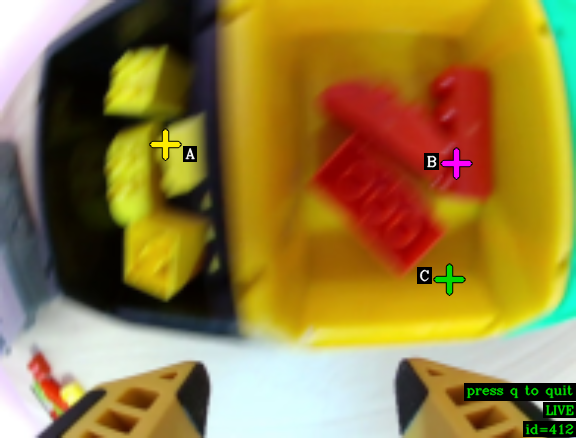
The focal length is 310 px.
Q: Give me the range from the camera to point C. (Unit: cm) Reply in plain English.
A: 15.2 centimeters.
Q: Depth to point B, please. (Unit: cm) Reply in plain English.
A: Maybe 11.8 centimeters.
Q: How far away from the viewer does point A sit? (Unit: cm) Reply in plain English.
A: Somewhere near 13.8 centimeters.
